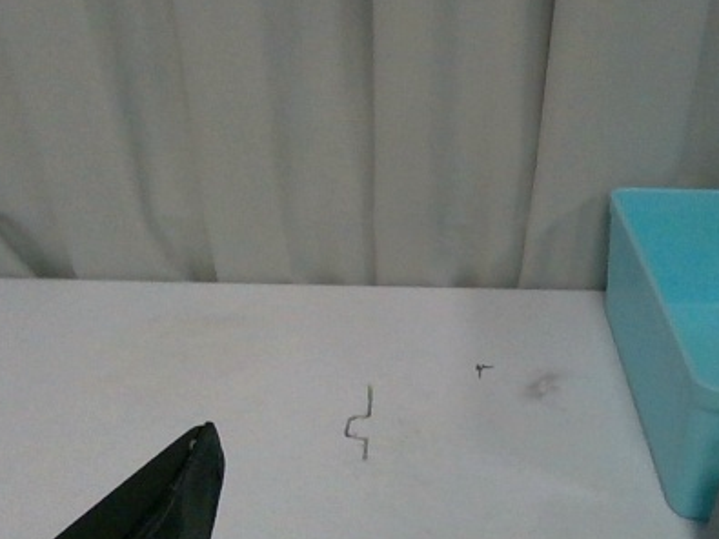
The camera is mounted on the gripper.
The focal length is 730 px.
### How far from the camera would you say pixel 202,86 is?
20.4 inches.

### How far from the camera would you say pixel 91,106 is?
21.0 inches.

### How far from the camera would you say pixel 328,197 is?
22.4 inches.

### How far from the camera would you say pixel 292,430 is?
18.7 inches.

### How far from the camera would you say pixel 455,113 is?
20.2 inches.

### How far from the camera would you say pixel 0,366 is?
21.6 inches.

